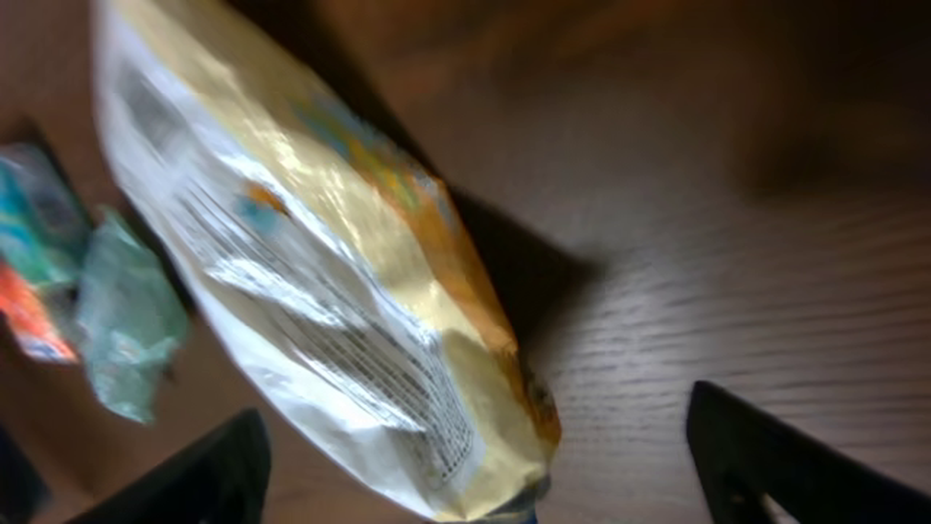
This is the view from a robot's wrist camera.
Which way must you shift to be aligned with the packet @ column 44, row 219: left or right? Left.
Is the packet @ column 44, row 219 beyond where the jaws end up after a 200 millimetres advance along their pointing direction? Return a boolean. False
